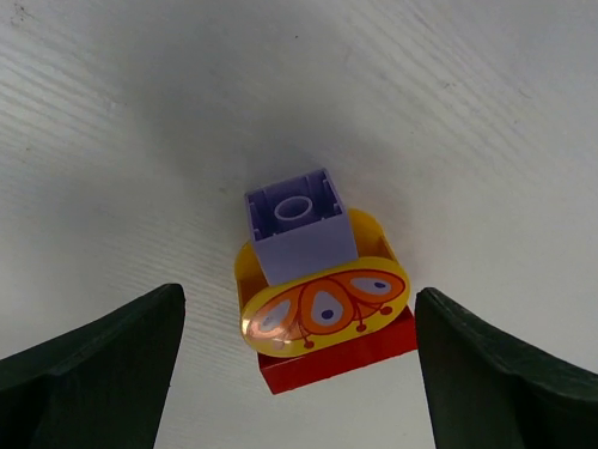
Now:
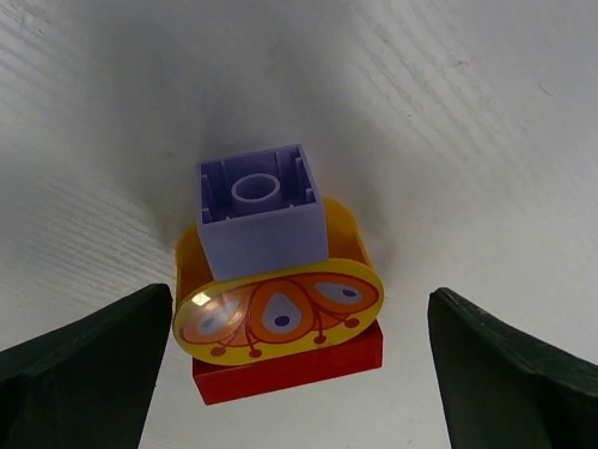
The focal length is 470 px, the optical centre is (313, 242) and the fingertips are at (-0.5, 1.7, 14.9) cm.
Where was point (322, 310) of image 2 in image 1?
[359, 302]
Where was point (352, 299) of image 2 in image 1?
[383, 290]
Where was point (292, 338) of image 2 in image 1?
[337, 328]
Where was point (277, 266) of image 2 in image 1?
[317, 269]
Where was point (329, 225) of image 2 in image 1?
[356, 231]
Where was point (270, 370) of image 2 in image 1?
[323, 359]
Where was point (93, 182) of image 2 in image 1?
[165, 219]
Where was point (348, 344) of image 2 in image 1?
[385, 330]
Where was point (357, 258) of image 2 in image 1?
[382, 254]
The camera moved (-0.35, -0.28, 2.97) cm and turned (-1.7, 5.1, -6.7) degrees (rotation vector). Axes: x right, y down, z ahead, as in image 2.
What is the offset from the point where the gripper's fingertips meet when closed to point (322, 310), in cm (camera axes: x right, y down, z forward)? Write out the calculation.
Same point in image 1: (359, 302)
Lens distortion: small
Corrected for the turn = (359, 302) rotated by (1.7, -5.1, 6.7) degrees = (311, 290)
Disparity in y = 290 - 310 = -20 px
Pixels from centre = 290 - 242 = 48 px
Depth = (focal length * move down - pixels from centre * move ahead) / disparity = (470 * (-0.28) - 48 * 2.97) / (-20) = (-131.6 - 142.56) / (-20) = -274.16 / (-20) = 13.7 cm
Right of the camera = (x - centre x) * depth / focal length = (322 - 313) * 13.7 / 470 = 0.3 cm
Down from the camera = (y - centre y) * depth / focal length = (310 - 242) * 13.7 / 470 = 2.0 cm
From the fingertips = (right, down, depth) - fingertips = (0.3, 2.0, 13.7) - (-0.5, 1.7, 14.9) = (0.8, 0.3, -1.2) cm
Between the fingers? yes
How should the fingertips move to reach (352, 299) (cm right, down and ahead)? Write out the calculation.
Same point in image 1: (383, 290)
Lens distortion: small
Corrected for the turn = (383, 290) rotated by (1.7, -5.1, 6.7) degrees = (335, 281)
Disparity in y = 281 - 299 = -18 px
Pixels from centre = 281 - 242 = 39 px
Depth = (focal length * move down - pixels from centre * move ahead) / disparity = (470 * (-0.28) - 39 * 2.97) / (-18) = (-131.6 - 115.83) / (-18) = -247.43 / (-18) = 13.7 cm
Right of the camera = (x - centre x) * depth / focal length = (352 - 313) * 13.7 / 470 = 1.1 cm
Down from the camera = (y - centre y) * depth / focal length = (299 - 242) * 13.7 / 470 = 1.7 cm
From the fingertips = (right, down, depth) - fingertips = (1.1, 1.7, 13.7) - (-0.5, 1.7, 14.9) = (1.6, 0.0, -1.2) cm
Between the fingers? yes
